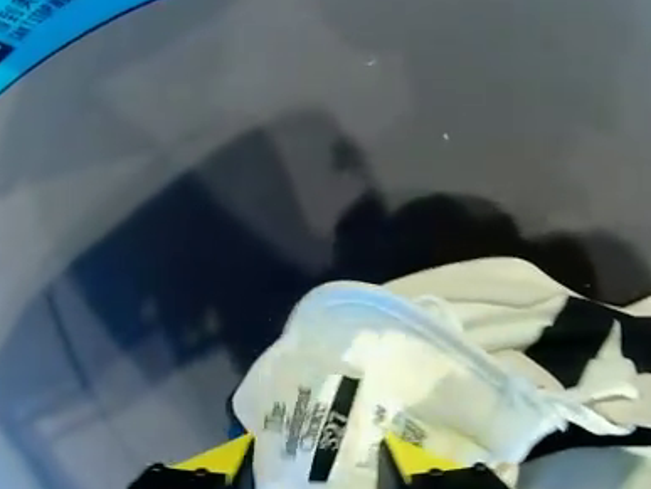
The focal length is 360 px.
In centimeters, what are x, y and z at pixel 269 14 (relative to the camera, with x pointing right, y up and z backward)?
(-3.3, 14.7, -18.8)

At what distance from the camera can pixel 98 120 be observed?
0.214 m

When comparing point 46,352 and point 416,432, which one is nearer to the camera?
point 416,432

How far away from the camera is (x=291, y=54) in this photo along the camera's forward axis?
183 mm

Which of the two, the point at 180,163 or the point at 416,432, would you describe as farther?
the point at 180,163

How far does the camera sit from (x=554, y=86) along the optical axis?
15.1cm

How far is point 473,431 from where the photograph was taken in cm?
9.0

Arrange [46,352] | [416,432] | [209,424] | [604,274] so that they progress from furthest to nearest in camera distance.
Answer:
[46,352]
[209,424]
[604,274]
[416,432]

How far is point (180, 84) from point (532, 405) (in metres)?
0.242

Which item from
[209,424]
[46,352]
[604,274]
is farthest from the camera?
[46,352]

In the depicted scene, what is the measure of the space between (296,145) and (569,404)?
0.537 ft

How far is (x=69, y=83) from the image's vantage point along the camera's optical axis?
22.8cm

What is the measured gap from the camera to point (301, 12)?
0.184 metres

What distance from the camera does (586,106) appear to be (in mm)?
147

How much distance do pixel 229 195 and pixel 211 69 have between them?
8.6cm

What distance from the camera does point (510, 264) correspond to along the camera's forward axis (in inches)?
5.49

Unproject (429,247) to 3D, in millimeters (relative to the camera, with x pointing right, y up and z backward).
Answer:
(49, -1, -162)

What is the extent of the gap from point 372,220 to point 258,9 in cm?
15.8

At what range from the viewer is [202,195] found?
0.621ft

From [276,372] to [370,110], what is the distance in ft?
0.434

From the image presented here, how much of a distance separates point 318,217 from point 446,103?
0.290 feet

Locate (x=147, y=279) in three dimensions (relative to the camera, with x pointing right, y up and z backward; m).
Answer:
(-0.108, -0.018, -0.196)

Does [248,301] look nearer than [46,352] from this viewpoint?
Yes
